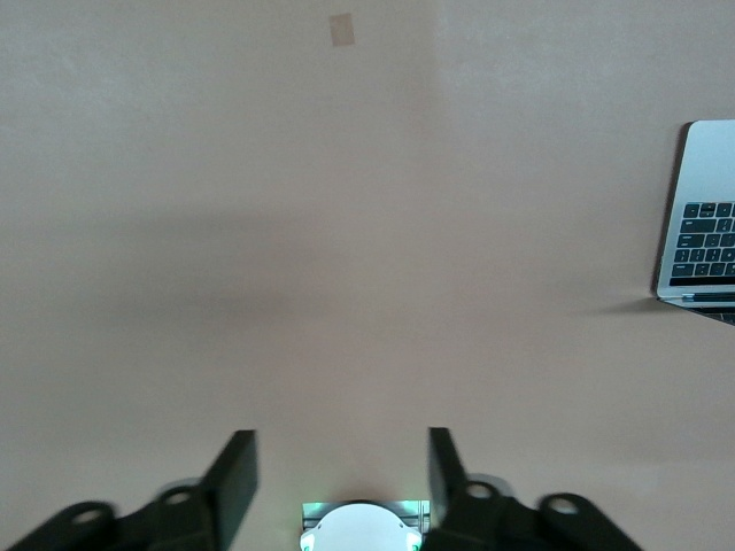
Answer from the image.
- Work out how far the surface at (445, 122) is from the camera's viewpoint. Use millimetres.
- It's 492 mm away.
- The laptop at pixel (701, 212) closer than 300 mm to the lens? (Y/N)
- N
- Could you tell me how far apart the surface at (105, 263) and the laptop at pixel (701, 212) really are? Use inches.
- About 28.3 in apart.
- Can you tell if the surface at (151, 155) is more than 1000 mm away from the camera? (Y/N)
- N
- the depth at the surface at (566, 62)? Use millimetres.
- The depth is 473 mm.
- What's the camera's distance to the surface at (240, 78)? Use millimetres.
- That's 477 mm.
